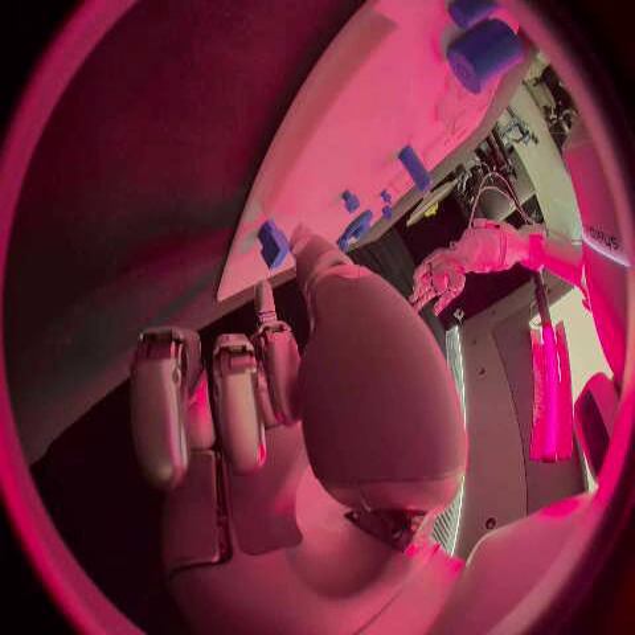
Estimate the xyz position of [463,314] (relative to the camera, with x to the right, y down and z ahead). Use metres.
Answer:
(2.384, -0.044, 2.210)

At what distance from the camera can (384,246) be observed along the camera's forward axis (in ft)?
5.573

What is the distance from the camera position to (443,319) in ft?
7.967

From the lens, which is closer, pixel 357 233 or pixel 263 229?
pixel 263 229

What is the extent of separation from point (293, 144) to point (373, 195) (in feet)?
0.625

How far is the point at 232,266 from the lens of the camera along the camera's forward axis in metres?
0.149

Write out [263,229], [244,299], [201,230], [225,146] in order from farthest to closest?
[244,299], [263,229], [201,230], [225,146]

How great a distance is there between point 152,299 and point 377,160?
0.207 metres

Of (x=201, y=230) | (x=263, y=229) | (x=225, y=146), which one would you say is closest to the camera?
(x=225, y=146)

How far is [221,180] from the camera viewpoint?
0.239 ft

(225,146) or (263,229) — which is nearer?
(225,146)

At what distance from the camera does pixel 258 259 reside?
0.575 feet

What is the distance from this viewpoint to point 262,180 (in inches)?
3.43

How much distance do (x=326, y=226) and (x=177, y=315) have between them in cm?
19.0

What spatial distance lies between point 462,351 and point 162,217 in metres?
2.820

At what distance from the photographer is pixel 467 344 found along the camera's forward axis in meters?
1.887

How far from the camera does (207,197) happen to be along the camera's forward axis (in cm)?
7.5

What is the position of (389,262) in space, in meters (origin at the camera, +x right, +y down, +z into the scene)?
(0.768, -0.441, 1.648)

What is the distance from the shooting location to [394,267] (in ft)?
5.579

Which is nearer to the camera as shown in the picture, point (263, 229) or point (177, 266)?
point (177, 266)

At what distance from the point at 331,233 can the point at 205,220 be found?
20.2cm

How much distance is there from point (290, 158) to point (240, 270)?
10.8 centimetres

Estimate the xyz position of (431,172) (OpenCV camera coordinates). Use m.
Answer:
(0.278, -0.271, 0.307)
